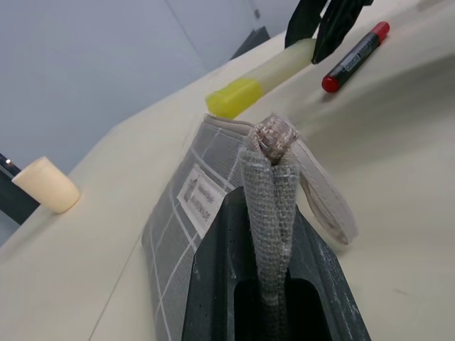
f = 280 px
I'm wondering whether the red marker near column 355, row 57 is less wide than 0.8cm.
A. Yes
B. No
B. No
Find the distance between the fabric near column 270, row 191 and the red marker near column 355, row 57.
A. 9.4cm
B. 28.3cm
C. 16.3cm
B. 28.3cm
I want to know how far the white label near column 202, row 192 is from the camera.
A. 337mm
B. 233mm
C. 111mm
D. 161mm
D. 161mm
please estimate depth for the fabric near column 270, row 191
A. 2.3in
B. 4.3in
A. 2.3in
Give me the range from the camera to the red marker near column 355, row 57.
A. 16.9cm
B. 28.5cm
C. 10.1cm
B. 28.5cm
